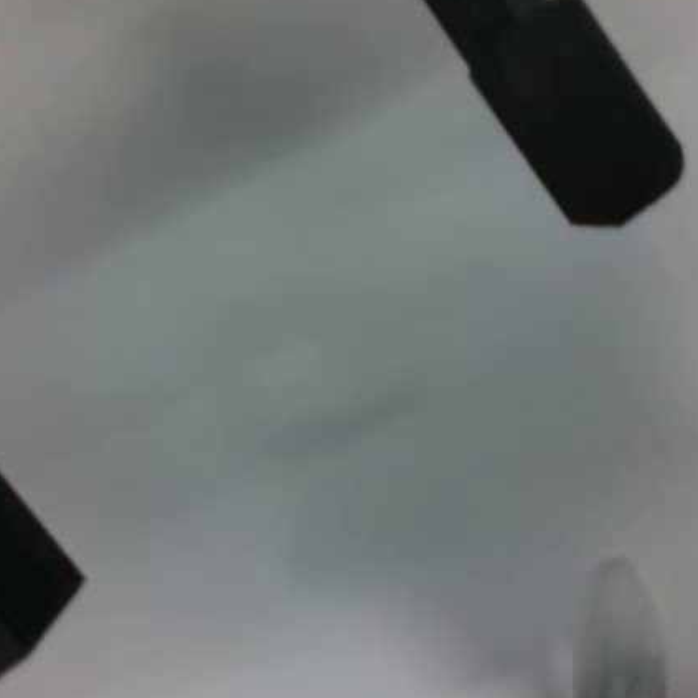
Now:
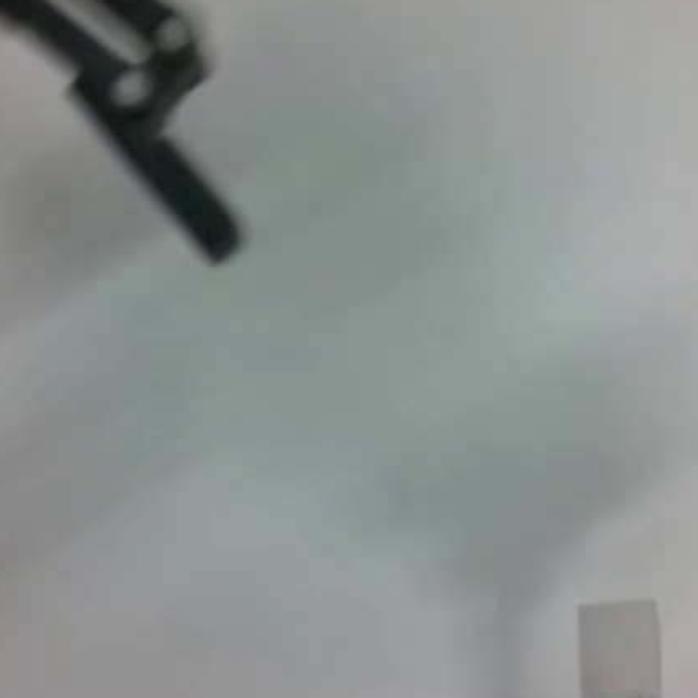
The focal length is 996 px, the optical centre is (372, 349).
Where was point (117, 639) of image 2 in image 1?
[253, 627]
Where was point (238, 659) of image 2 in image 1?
[403, 669]
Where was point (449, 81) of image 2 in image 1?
out of view
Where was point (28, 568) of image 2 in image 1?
[146, 528]
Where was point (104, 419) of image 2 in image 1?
[249, 352]
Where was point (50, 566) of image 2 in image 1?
[173, 529]
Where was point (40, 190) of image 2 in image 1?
[179, 43]
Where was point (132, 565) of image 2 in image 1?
[276, 538]
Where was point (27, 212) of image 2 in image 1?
[161, 70]
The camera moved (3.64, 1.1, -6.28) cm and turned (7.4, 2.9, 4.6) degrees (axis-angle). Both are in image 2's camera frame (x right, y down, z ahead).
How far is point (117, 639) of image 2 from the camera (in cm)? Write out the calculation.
Match in image 1: (253, 627)
Lens distortion: small
Corrected for the turn = (253, 627) rotated by (-7.4, -2.9, -4.6) degrees = (224, 786)
Disparity in y = 786 - 639 = 147 px
Pixels from centre = 786 - 349 = 437 px
Depth = (focal length * move down - pixels from centre * move ahead) / disparity = (996 * 1.1 - 437 * (-6.28)) / 147 = (1095.6 - (-2744.36)) / 147 = 3839.96 / 147 = 26.1 cm
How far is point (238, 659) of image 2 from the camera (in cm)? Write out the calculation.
Match in image 1: (403, 669)
Lens distortion: small
Corrected for the turn = (403, 669) rotated by (-7.4, -2.9, -4.6) degrees = (385, 816)
Disparity in y = 816 - 659 = 157 px
Pixels from centre = 816 - 349 = 467 px
Depth = (focal length * move down - pixels from centre * move ahead) / disparity = (996 * 1.1 - 467 * (-6.28)) / 157 = (1095.6 - (-2932.76)) / 157 = 4028.36 / 157 = 25.7 cm
